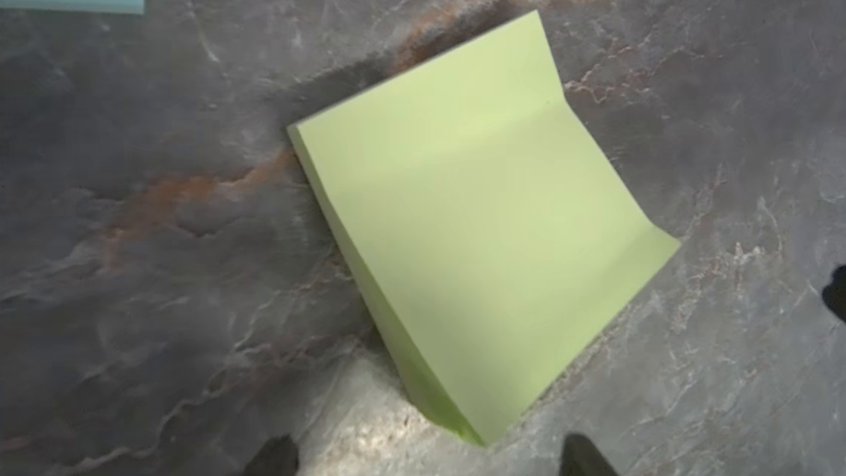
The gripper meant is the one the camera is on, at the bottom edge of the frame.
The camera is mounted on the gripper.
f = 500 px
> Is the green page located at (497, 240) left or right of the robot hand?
right
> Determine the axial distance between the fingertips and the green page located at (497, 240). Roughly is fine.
~6 cm
